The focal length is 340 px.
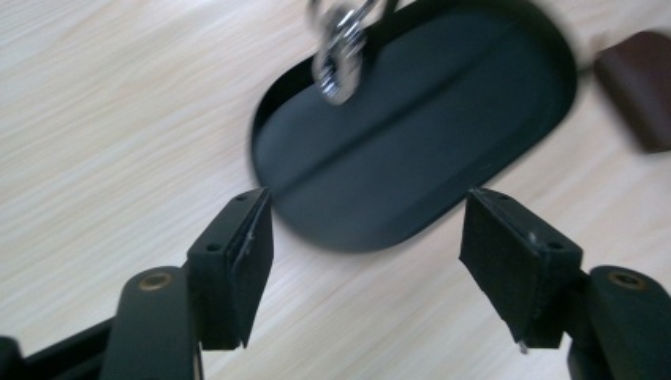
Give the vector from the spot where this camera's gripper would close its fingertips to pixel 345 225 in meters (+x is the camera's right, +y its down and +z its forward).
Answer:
(-0.002, 0.019, 0.149)

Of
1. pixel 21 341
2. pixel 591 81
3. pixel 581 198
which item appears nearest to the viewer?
pixel 21 341

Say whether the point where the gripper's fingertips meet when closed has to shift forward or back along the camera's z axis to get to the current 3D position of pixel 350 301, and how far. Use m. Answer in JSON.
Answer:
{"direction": "forward", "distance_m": 0.133}

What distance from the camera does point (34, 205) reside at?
24.3 cm

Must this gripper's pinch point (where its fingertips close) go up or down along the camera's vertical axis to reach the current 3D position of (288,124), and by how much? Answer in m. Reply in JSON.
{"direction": "up", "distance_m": 0.061}

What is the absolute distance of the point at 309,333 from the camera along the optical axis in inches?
9.37

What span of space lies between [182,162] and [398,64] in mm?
198

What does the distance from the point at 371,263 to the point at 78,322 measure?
20.3 centimetres

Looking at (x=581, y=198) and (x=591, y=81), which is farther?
(x=591, y=81)

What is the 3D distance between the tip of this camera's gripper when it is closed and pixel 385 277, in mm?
154

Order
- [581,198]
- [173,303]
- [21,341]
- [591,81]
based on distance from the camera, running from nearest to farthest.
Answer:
[173,303], [21,341], [581,198], [591,81]

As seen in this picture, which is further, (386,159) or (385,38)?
(385,38)

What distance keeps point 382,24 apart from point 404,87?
0.060m

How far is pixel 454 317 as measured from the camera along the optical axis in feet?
0.825

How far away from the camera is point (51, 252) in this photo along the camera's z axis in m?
0.236

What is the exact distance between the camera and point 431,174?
0.920 feet

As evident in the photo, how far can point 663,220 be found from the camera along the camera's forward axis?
29.1cm

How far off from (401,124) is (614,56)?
0.201 meters

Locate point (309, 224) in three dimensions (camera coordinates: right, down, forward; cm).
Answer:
(-2.0, 2.5, 26.0)

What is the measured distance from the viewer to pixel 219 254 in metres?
0.068

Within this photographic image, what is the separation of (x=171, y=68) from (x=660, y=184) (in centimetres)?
43.1

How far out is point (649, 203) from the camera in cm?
29.4

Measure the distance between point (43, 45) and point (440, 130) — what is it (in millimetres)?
330

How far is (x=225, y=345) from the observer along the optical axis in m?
0.073

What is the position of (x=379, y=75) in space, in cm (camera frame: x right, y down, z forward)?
(3.8, -10.0, 29.8)

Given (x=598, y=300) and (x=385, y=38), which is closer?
(x=598, y=300)

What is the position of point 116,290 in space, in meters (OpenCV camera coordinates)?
(-0.151, 0.069, 0.235)
